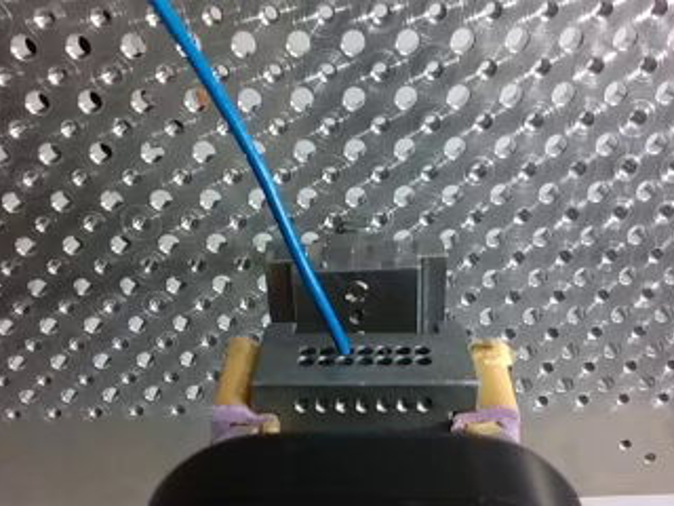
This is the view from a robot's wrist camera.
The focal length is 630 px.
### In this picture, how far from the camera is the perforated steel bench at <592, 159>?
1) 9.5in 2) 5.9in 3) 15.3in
1

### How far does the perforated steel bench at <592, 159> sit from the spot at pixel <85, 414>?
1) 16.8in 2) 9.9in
2

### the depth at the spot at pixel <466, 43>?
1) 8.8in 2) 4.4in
1

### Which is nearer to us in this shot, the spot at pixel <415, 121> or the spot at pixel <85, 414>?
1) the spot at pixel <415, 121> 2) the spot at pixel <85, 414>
1

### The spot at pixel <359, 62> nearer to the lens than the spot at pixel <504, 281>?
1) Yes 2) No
1

